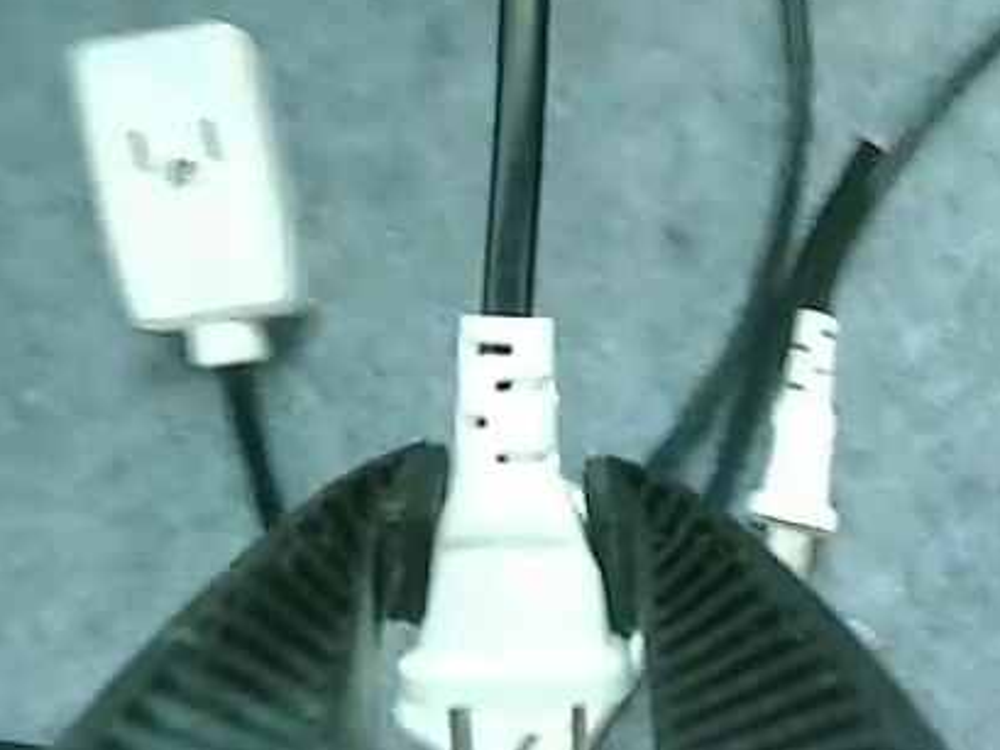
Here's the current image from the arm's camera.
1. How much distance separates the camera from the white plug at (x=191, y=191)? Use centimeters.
17.7
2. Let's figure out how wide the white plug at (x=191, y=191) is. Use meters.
0.029
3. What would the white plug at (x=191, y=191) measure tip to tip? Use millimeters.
55
